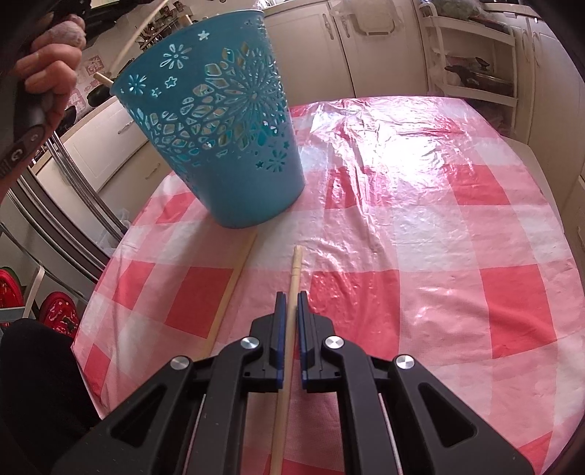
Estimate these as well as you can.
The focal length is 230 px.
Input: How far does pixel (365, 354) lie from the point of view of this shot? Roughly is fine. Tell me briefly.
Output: Close to 7 cm.
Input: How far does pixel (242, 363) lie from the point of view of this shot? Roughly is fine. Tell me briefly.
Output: Close to 7 cm.
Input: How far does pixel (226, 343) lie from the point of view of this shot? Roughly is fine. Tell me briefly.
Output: Close to 13 cm.
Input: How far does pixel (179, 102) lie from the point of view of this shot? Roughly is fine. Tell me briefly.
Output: Close to 10 cm.
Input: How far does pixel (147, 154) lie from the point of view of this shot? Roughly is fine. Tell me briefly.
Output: Close to 104 cm.
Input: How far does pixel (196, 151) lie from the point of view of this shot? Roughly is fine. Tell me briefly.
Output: Close to 13 cm.
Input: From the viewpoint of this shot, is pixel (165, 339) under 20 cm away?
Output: Yes
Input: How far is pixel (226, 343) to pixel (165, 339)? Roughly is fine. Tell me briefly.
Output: Around 6 cm.
